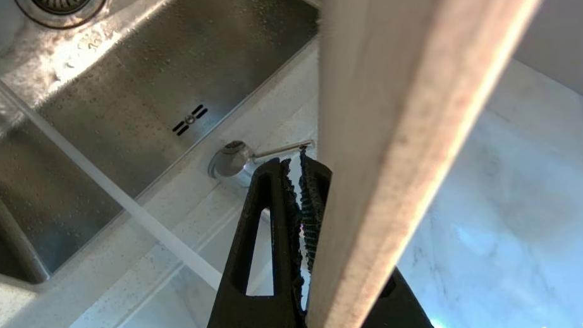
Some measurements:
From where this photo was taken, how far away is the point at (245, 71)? 531 mm
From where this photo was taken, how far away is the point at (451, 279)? 505 mm
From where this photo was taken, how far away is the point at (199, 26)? 558 mm
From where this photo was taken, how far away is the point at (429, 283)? 503 mm
